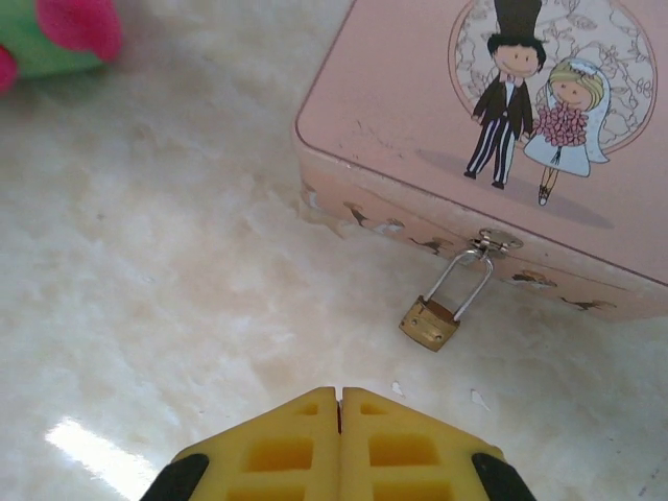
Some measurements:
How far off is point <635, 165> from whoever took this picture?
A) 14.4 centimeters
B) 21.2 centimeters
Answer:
B
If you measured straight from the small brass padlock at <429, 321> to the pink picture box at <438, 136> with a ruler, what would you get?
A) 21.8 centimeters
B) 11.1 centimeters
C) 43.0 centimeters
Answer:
B
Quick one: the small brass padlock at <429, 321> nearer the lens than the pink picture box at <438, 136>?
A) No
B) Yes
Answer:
A
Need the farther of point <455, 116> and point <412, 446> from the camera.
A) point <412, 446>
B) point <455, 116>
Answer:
B
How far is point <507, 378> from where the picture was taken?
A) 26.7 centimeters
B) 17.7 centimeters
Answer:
A
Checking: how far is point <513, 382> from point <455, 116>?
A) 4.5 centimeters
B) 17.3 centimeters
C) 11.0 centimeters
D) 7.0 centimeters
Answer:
B
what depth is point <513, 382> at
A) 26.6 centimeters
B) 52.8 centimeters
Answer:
A
